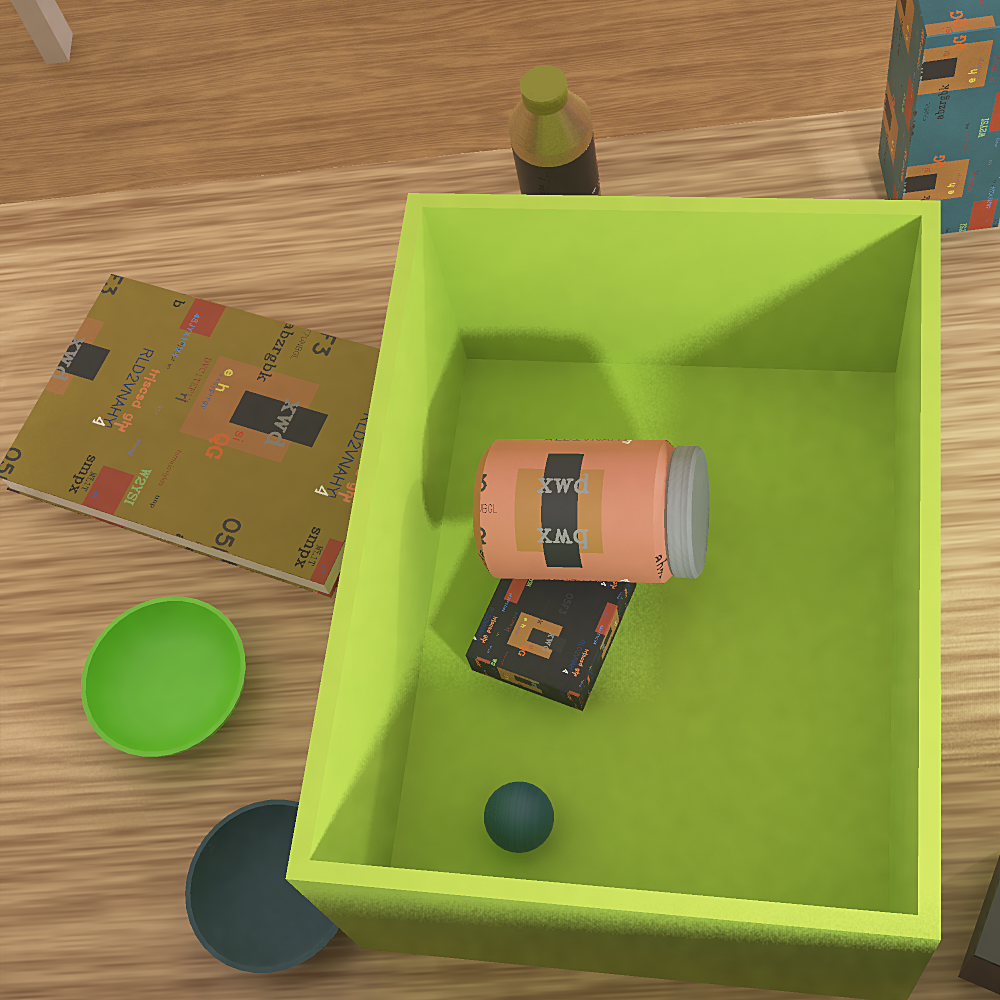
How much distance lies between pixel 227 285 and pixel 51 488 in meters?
0.194

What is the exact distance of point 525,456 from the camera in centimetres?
89.3

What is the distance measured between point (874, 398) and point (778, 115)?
47.74 inches

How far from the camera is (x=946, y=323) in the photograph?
3.372 feet

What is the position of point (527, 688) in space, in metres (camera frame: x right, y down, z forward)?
(0.016, 0.113, 0.946)

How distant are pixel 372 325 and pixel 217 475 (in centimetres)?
15.4

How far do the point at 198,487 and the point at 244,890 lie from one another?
0.262 meters

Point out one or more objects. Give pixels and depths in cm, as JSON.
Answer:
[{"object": "jar", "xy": [591, 510], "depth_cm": 87.0}, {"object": "bottle", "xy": [553, 137], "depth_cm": 102.0}]

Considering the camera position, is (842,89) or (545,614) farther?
(842,89)

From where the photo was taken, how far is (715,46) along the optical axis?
7.193ft

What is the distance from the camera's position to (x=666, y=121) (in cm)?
214.6

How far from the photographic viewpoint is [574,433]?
1025 mm

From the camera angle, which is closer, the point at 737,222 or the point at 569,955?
the point at 569,955

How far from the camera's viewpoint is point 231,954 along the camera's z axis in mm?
886

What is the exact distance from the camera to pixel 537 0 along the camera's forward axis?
2.275 m

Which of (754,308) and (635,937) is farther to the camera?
(754,308)

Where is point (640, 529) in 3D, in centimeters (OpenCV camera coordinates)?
(7.7, 1.6, 86.3)

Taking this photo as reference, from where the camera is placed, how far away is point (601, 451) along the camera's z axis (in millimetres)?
885
